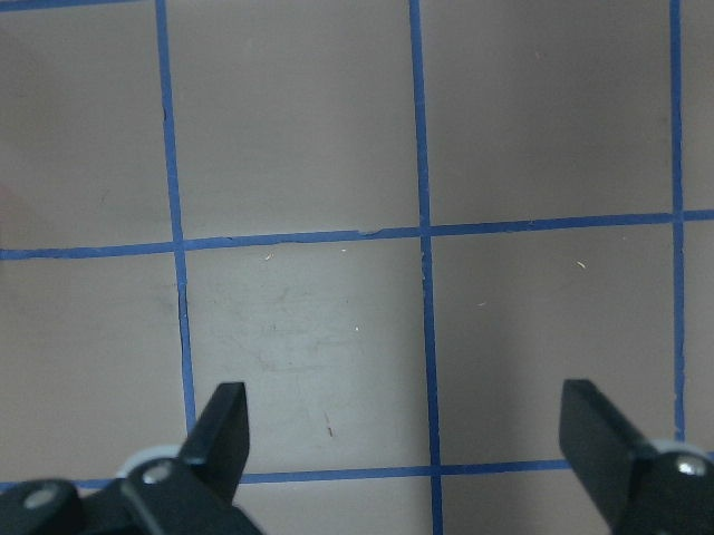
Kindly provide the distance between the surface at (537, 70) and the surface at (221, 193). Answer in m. 0.319 m
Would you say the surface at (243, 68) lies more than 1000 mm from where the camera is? No
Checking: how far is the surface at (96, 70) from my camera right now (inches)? 19.5 in
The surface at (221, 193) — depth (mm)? 500 mm
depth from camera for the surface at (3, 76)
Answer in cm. 49.8 cm
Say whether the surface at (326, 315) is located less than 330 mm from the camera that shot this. No
